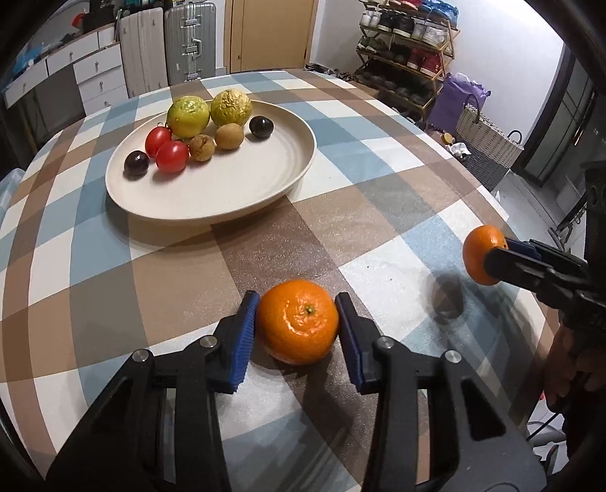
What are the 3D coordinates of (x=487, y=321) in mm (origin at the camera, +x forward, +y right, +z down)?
(164, 192, 85)

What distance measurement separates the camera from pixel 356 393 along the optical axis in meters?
0.129

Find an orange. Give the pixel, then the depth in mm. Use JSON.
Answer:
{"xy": [297, 321], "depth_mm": 103}

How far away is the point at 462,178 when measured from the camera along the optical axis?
315mm

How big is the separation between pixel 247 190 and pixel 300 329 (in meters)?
0.154

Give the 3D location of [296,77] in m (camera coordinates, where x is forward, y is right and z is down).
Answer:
(0.504, -0.001, -0.414)

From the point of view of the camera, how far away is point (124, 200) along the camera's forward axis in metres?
0.186

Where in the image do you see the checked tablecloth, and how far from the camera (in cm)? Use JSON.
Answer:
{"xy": [378, 170], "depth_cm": 28.1}

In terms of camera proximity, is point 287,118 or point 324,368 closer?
point 324,368

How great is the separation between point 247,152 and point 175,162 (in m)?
0.087

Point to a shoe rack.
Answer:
(409,41)

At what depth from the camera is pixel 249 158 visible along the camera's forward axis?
0.253 metres

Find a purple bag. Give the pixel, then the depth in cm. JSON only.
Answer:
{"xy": [458, 98], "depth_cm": 104.4}

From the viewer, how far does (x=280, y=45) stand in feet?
6.729

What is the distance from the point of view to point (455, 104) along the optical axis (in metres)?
1.088

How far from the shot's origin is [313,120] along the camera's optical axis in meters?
0.345

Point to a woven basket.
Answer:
(488, 148)

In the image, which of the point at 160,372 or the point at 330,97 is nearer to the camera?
the point at 160,372

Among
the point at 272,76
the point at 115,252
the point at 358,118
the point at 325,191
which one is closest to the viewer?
the point at 115,252

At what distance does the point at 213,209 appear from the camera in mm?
202

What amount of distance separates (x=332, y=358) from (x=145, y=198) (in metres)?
0.221

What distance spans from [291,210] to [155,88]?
187.5 centimetres
